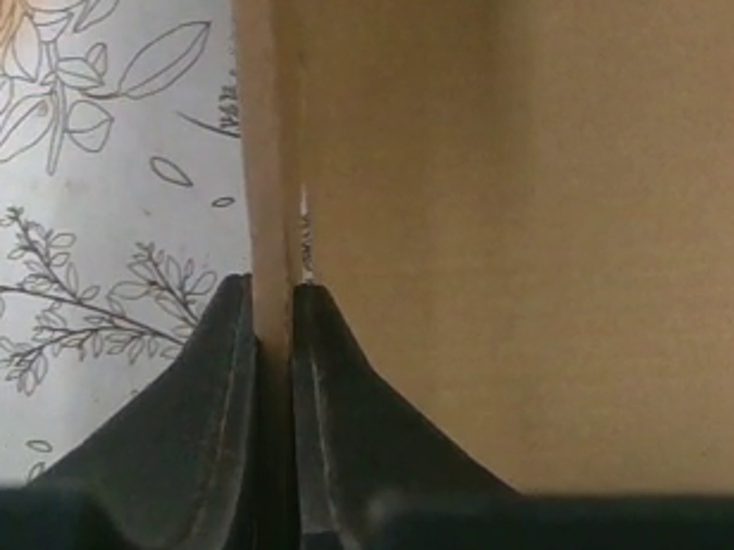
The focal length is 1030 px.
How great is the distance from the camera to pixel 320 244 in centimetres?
18.0

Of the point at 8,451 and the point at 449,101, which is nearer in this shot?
the point at 449,101

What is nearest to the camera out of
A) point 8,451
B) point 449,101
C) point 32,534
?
point 32,534

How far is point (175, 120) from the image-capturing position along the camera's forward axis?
0.18m

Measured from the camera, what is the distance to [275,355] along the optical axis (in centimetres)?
11.5

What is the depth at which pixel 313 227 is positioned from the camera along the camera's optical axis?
180 mm

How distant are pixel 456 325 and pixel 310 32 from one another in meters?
0.06

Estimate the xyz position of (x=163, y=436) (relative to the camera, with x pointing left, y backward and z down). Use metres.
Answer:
(0.018, -0.089, 0.014)

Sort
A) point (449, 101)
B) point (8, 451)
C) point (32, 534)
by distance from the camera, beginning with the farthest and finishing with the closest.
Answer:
point (8, 451), point (449, 101), point (32, 534)

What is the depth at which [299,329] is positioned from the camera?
0.12m

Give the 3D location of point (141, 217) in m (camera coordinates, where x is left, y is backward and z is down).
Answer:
(0.042, -0.188, -0.011)

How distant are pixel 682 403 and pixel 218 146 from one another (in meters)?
0.09

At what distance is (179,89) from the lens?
0.603ft

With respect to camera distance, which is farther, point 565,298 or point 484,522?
point 565,298

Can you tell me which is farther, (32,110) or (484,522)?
(32,110)

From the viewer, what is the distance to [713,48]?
0.17 meters

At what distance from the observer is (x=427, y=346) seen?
0.18 metres

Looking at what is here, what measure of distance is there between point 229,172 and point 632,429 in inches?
3.26

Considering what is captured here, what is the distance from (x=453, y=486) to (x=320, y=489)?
0.034 feet

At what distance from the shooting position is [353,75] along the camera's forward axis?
6.92 inches

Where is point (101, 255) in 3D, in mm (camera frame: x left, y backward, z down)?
(50, -189, -4)
